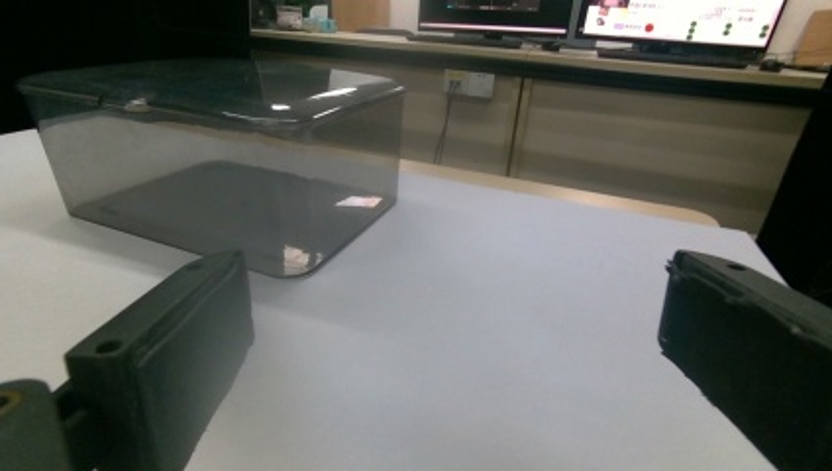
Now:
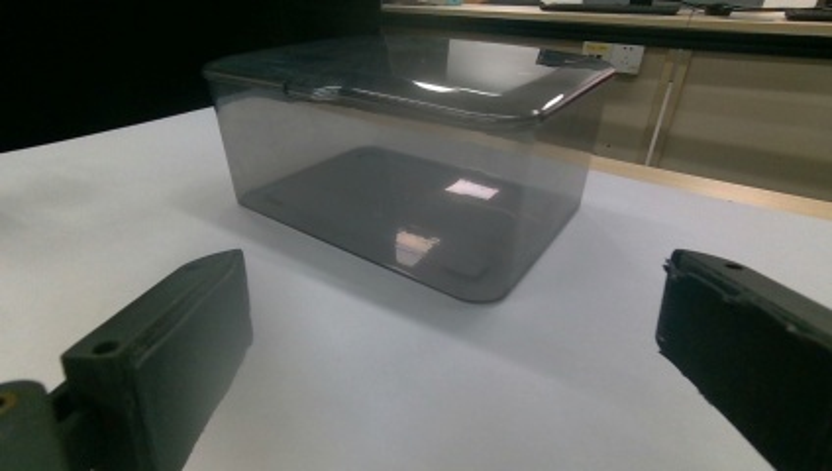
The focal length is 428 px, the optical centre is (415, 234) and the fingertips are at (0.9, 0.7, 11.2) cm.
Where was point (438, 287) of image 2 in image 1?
[256, 269]
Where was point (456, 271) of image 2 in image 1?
[269, 255]
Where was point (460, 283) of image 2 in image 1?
[273, 263]
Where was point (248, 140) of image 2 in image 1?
[76, 154]
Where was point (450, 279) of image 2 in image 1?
[266, 262]
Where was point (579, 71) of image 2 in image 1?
[370, 88]
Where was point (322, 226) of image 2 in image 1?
[154, 228]
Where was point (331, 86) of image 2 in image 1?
[142, 98]
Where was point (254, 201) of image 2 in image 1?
[87, 212]
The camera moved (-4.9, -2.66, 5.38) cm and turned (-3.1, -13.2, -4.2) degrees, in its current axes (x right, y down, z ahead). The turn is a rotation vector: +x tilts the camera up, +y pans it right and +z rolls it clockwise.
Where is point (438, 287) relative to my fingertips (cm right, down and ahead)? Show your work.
Same point in image 1: (256, 269)
Lens distortion: small
With the camera's turn undone = (256, 269) rotated by (3.1, 13.2, 4.2) degrees = (360, 237)
Parallax in x = 360 - 438 = -78 px
Pixels from centre = 360 - 415 = -55 px
Depth = (focal length * move right - pixels from centre * move ahead) / parallax = (428 * (-4.9) - (-55) * 5.38) / (-78) = (-2097.2 - (-295.9)) / (-78) = -1801.3 / (-78) = 23.1 cm
Right of the camera = (x - centre x) * depth / focal length = (438 - 415) * 23.1 / 428 = 1.2 cm
Down from the camera = (y - centre y) * depth / focal length = (287 - 234) * 23.1 / 428 = 2.9 cm
Offset = (right, down, depth) - fingertips = (1.2, 2.9, 23.1) - (0.9, 0.7, 11.2) = (0.3, 2.2, 11.9) cm
Between the fingers? no
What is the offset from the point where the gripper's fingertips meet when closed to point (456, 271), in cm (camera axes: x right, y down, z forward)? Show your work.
Same point in image 1: (269, 255)
Lens distortion: small
With the camera's turn undone = (269, 255) rotated by (3.1, 13.2, 4.2) degrees = (373, 225)
Parallax in x = 373 - 456 = -83 px
Pixels from centre = 373 - 415 = -42 px
Depth = (focal length * move right - pixels from centre * move ahead) / parallax = (428 * (-4.9) - (-42) * 5.38) / (-83) = (-2097.2 - (-225.96)) / (-83) = -1871.24 / (-83) = 22.5 cm
Right of the camera = (x - centre x) * depth / focal length = (456 - 415) * 22.5 / 428 = 2.2 cm
Down from the camera = (y - centre y) * depth / focal length = (271 - 234) * 22.5 / 428 = 1.9 cm
Offset = (right, down, depth) - fingertips = (2.2, 1.9, 22.5) - (0.9, 0.7, 11.2) = (1.3, 1.2, 11.3) cm
Between the fingers? no
